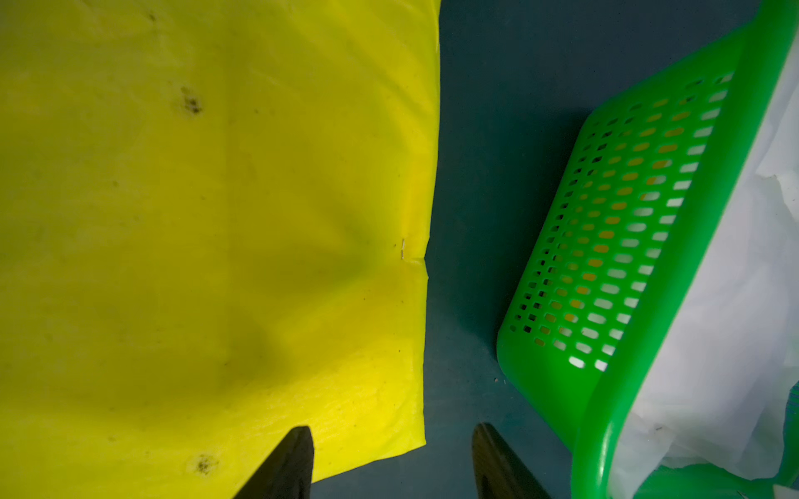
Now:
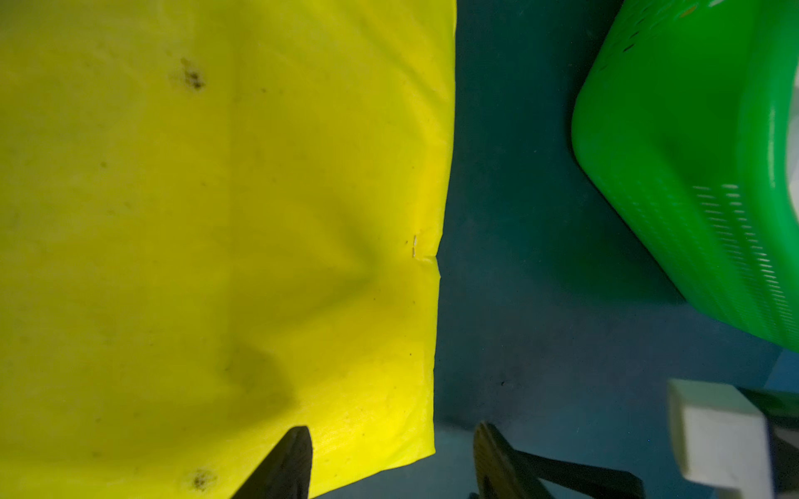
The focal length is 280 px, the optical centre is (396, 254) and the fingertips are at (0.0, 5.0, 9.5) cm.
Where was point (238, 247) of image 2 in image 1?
[237, 251]
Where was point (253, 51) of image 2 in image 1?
[246, 74]
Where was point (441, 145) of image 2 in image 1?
[426, 154]
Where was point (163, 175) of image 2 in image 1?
[167, 188]
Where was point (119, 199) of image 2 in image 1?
[128, 213]
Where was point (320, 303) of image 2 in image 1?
[311, 303]
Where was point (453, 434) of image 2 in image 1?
[444, 427]
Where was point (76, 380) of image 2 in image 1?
[94, 371]
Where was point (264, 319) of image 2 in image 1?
[259, 317]
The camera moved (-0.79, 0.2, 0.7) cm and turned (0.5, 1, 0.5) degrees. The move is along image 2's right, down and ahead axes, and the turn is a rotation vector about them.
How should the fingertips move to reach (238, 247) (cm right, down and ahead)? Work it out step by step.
In image 1: (237, 251)
Lens distortion: small, but non-square pixels can throw off triangulation
Depth ~ 9.4 cm
Right of the camera = (x - centre x) * depth / focal length = (238 - 396) * 9.4 / 280 = -5.3 cm
Down from the camera = (y - centre y) * depth / focal length = (247 - 254) * 9.4 / 280 = -0.2 cm
From the fingertips = (right, down, depth) - fingertips = (-5.3, -0.2, 9.4) - (0.0, 5.0, 9.5) = (-5.3, -5.2, -0.1) cm
If I closed now, would that point be between the fingertips? no
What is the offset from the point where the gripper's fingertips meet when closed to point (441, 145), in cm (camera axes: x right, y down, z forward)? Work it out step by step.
In image 1: (426, 154)
Lens distortion: small
Without the rotation = (426, 154) rotated by (-0.5, -1, -0.5) degrees = (420, 157)
Disparity in x = 420 - 441 = -21 px
Pixels from centre = 420 - 396 = 24 px
Depth = (focal length * move right - pixels from centre * move ahead) / disparity = (280 * (-0.79) - 24 * 0.7) / (-21) = (-221.2 - 16.8) / (-21) = -238 / (-21) = 11.3 cm
Right of the camera ~ 1.8 cm
Down from the camera ~ -4.1 cm
From the fingertips = (right, down, depth) - fingertips = (1.8, -4.1, 11.3) - (0.0, 5.0, 9.5) = (1.8, -9.1, 1.8) cm
If I closed now, would that point be between the fingertips? no
